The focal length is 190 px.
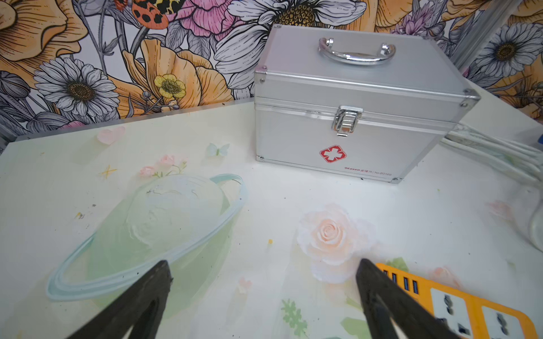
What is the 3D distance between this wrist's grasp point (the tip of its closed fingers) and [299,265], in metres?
0.183

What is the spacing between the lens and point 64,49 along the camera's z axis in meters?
0.324

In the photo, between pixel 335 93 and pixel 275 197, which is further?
pixel 275 197

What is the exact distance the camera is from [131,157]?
0.360 meters

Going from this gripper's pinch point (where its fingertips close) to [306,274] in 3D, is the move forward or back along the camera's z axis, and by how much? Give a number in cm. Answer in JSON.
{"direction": "forward", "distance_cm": 15.4}

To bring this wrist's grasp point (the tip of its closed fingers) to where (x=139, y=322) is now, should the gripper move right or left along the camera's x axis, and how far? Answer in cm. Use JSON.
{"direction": "left", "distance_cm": 5.3}

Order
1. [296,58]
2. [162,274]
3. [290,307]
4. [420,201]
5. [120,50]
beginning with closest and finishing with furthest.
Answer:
1. [162,274]
2. [290,307]
3. [296,58]
4. [420,201]
5. [120,50]

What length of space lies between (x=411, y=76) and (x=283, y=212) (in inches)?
9.29

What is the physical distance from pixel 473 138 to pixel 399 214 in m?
0.234

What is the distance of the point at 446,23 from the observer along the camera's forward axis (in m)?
0.509

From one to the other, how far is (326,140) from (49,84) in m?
0.511

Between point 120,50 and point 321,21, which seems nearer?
point 120,50

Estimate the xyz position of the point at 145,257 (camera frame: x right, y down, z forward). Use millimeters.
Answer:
(-164, 120, 260)

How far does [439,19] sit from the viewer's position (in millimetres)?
493

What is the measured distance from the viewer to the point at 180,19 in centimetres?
34.4

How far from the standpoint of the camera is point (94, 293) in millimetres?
237

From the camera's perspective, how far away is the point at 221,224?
0.287 meters

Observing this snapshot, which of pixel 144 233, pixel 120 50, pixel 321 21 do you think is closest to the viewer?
pixel 144 233

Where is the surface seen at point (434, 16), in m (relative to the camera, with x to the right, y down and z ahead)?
(0.430, -0.352, 0.484)

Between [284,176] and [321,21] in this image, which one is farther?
[321,21]

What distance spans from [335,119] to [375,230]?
0.554ft

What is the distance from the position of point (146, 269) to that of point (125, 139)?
253 millimetres

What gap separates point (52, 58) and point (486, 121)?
885 mm

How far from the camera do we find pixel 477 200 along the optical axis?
0.318 meters

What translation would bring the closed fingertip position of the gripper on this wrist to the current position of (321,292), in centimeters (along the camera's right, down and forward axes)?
(7.0, 10.0, 14.3)

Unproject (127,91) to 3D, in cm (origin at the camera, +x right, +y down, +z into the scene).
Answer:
(-29.5, -14.4, 40.6)

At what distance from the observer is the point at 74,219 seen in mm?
291
